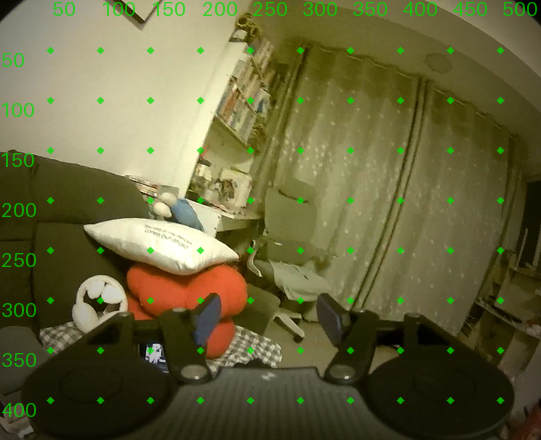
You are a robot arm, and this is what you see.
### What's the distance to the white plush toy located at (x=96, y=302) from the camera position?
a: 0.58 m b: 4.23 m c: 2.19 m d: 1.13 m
a: 0.58 m

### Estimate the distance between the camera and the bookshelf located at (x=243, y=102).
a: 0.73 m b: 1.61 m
b: 1.61 m

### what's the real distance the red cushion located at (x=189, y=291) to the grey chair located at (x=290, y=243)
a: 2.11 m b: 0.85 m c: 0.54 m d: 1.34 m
d: 1.34 m

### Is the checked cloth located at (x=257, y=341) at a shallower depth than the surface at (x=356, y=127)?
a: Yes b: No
a: Yes

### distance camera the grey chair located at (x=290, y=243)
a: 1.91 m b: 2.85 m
a: 1.91 m

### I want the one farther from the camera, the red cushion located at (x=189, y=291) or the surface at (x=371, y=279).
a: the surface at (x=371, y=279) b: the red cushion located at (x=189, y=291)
a: the surface at (x=371, y=279)

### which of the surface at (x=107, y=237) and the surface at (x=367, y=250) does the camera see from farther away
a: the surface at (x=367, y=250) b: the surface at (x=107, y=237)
a: the surface at (x=367, y=250)

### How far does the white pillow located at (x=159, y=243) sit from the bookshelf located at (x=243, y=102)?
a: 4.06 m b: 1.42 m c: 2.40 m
b: 1.42 m

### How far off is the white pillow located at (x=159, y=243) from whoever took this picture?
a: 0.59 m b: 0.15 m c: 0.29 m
a: 0.59 m

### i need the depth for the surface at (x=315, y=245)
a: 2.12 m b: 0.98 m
a: 2.12 m

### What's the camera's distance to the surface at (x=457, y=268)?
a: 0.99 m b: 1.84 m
b: 1.84 m

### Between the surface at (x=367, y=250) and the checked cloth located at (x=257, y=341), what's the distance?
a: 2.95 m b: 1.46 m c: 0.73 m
b: 1.46 m

